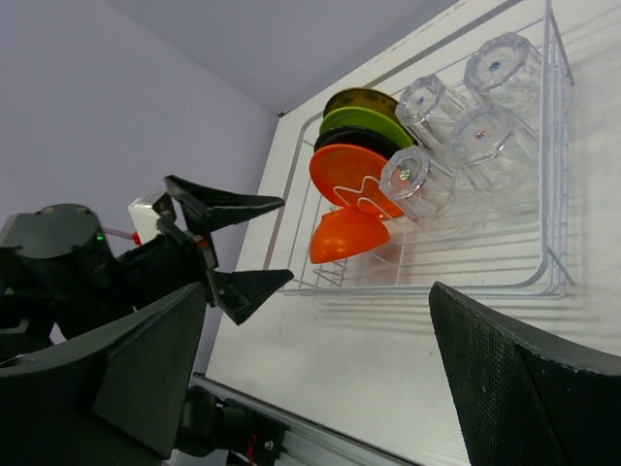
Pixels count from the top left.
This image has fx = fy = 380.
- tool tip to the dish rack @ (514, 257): 32.6 cm
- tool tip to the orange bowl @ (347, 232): 32.2 cm
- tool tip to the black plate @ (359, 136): 37.5 cm
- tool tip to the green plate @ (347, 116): 40.1 cm
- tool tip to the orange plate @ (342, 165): 39.0 cm
